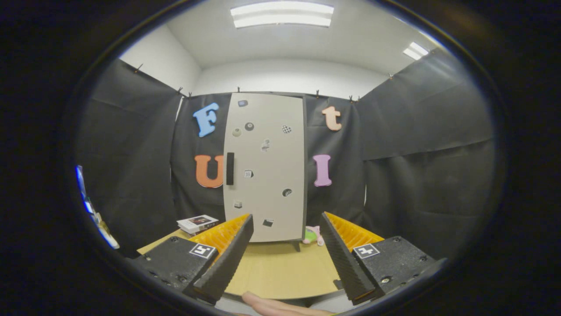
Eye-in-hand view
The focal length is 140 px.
Tell me the distance from the camera to the spot @ (313,235).
Answer: That's 0.82 metres.
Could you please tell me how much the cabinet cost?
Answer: The photo can't show its price.
what depth is the spot at (209,84) at
Answer: Maybe 1.74 metres.
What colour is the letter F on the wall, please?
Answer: The letter F is blue.
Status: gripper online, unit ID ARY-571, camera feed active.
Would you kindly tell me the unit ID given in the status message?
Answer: It is ARY-571.
If I'm looking through this camera, how far away is the spot at (285,269)?
Answer: Roughly 0.46 metres from the viewpoint.
Is it the case that the spot at (342,84) is closer to the camera than the spot at (342,127)? Reply YES or NO.
Answer: NO
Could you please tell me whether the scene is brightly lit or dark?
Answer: The scene is brightly lit by ceiling lights.
